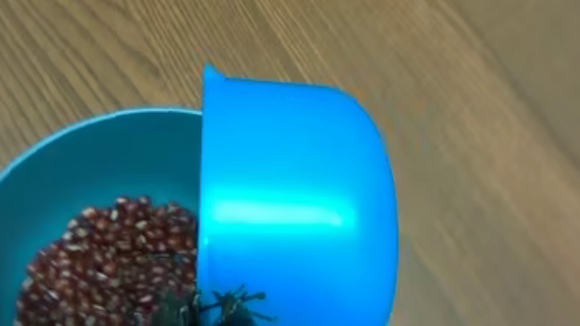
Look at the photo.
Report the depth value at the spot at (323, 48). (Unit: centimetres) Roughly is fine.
~39cm
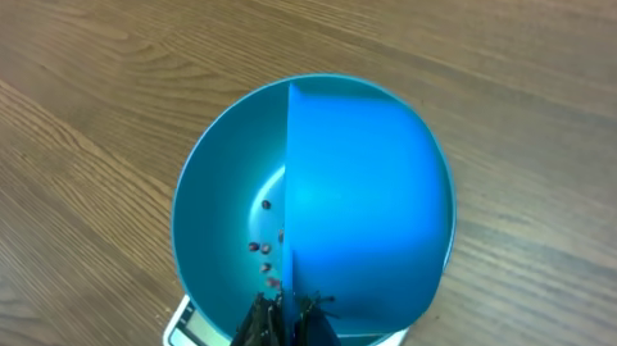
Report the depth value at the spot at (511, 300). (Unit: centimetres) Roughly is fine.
~29cm
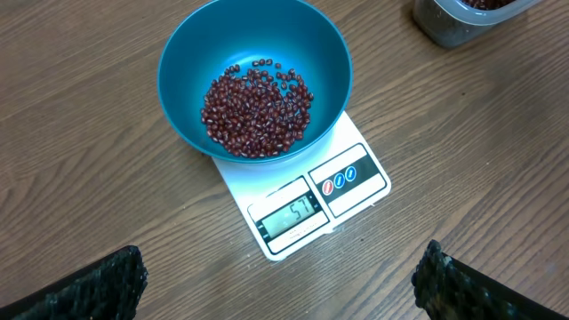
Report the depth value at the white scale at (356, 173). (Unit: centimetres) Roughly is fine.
~31cm
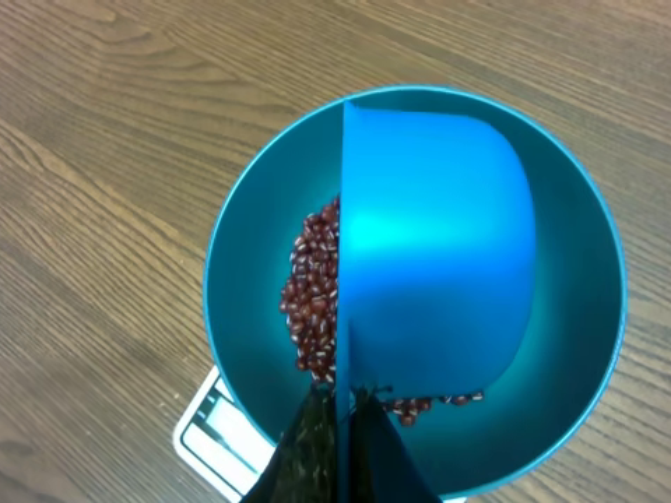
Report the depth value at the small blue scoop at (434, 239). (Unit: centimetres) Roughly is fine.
~10cm
